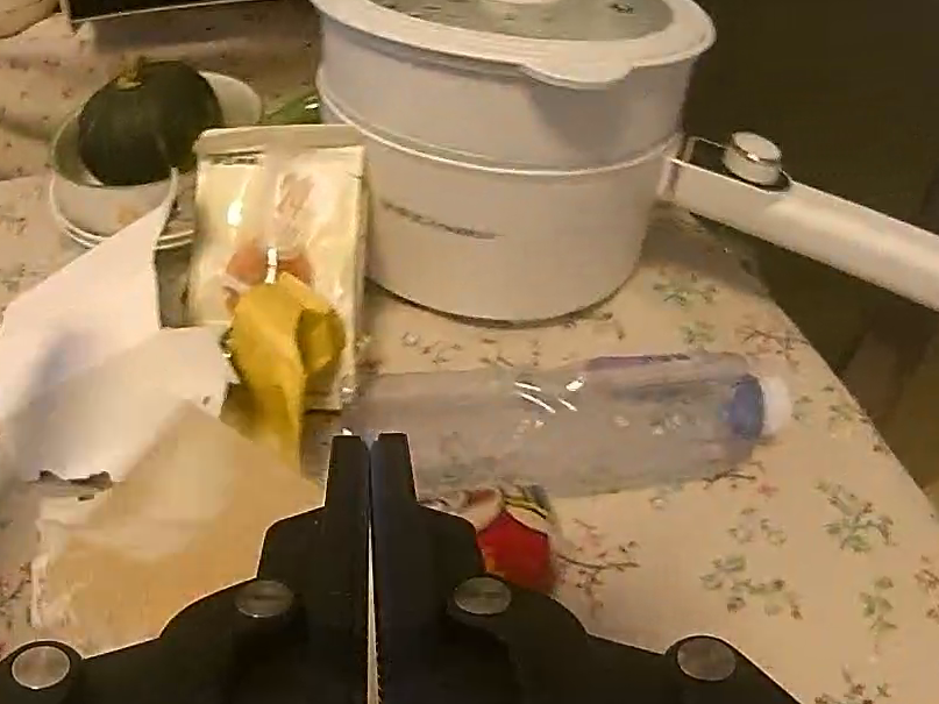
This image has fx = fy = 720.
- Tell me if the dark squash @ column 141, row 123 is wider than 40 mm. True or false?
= True
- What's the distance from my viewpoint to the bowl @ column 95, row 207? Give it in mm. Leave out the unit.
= 420
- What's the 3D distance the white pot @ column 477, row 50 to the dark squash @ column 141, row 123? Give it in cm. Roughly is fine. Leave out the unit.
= 22
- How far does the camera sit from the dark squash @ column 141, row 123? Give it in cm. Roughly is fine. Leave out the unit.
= 42
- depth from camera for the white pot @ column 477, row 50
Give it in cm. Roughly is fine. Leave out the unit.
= 31
